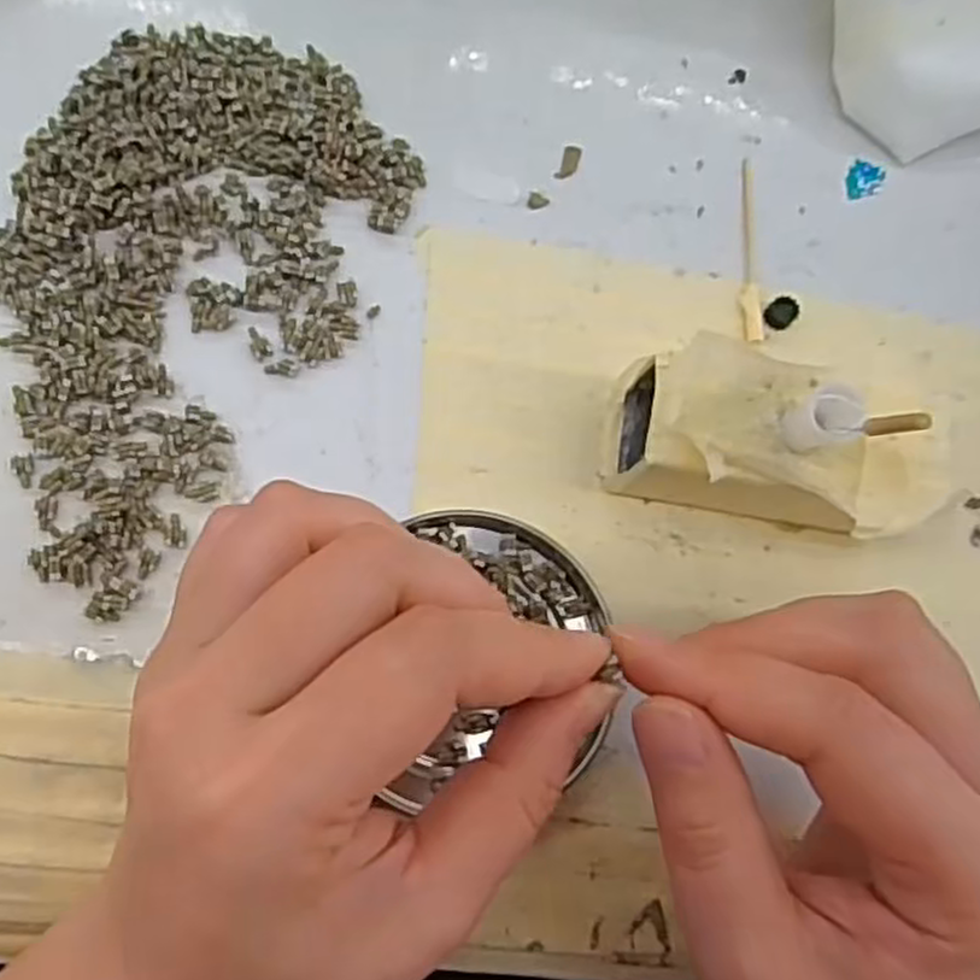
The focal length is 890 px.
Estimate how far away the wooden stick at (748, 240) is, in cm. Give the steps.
Edge pixels: (742, 162), (757, 344)
True span ≈ 5.5 cm
Span in the image = √((757 − 742)² + (344 − 162)²) = 183 px
Distance from the camera = focal length × true span / span in the image = 890 × 5.5 / 183 = 26.7 cm
